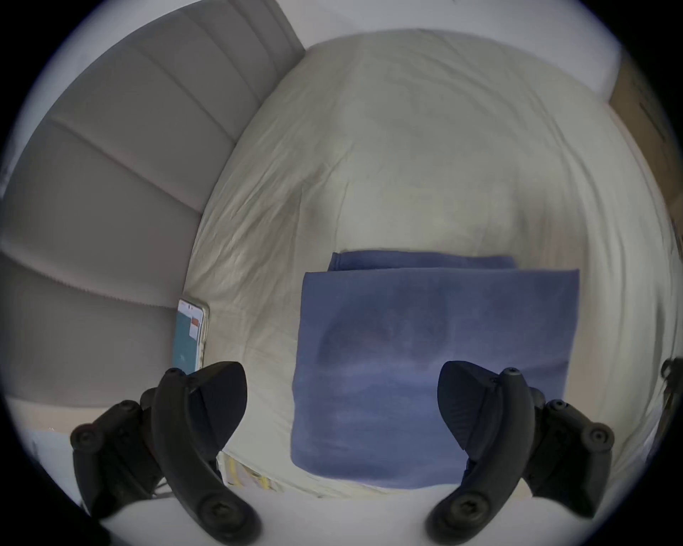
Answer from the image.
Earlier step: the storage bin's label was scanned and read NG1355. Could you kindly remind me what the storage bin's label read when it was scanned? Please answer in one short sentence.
The storage bin's label read NG1355.
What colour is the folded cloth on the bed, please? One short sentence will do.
The folded cloth is blue.
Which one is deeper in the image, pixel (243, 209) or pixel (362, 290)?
pixel (243, 209)
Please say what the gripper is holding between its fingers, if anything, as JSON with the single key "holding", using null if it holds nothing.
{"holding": null}
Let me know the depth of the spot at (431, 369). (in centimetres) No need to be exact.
~15cm
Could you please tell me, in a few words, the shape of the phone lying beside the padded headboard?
A thin rectangle
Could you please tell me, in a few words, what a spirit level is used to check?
Whether a surface is level or plumb
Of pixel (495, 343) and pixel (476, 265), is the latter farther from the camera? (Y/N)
Y
